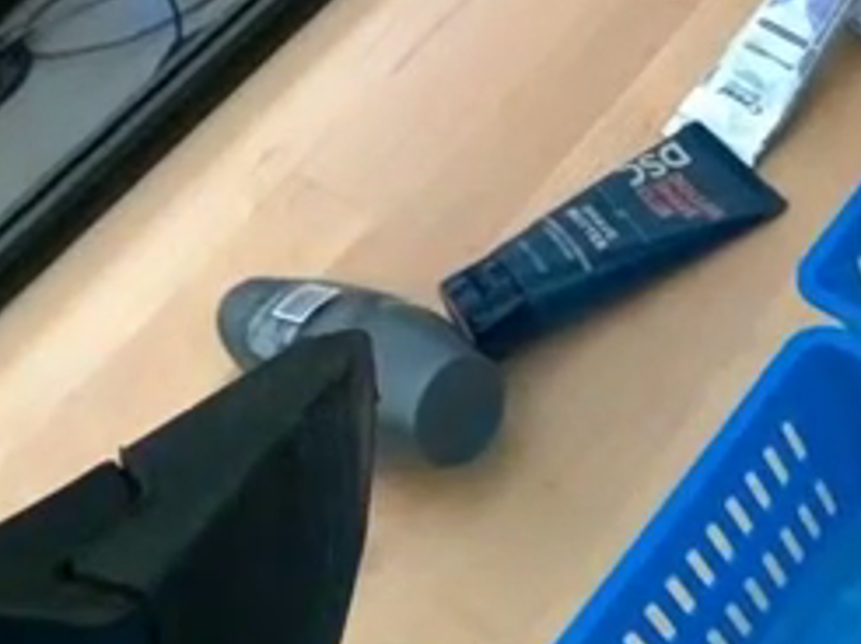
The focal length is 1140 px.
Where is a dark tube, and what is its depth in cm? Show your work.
Position in the image: (687, 194)
Endpoints: (452, 317), (743, 164)
Span in pixels = sqrt((743 - 452)^2 + (317 - 164)^2) = 329 px
True span: about 10.2 cm
Distance = focal length * true span / span in pixels = 1140 * 10.2 / 329 = 35.3 cm
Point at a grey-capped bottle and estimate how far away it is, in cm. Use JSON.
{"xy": [439, 383], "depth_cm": 29.4}
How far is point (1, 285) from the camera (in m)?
0.435
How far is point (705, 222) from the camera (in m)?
0.338
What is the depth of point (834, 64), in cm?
37.7
